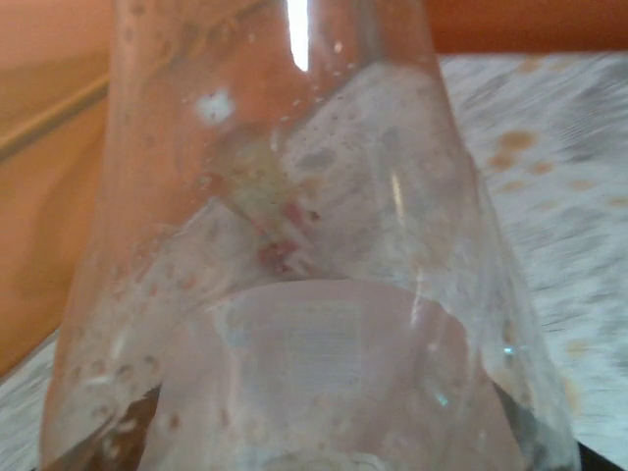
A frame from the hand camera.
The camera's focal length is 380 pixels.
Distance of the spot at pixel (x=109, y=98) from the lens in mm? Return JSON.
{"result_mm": 457}

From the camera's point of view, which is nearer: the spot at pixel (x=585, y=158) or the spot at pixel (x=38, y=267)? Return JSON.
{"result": "spot at pixel (x=585, y=158)"}

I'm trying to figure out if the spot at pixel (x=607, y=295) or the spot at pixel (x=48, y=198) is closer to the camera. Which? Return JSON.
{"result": "spot at pixel (x=607, y=295)"}

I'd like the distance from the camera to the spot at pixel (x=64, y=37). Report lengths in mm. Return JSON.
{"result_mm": 408}

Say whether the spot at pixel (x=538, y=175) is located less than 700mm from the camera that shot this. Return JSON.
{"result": true}

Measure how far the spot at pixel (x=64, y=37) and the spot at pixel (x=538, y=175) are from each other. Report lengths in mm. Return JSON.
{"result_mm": 522}

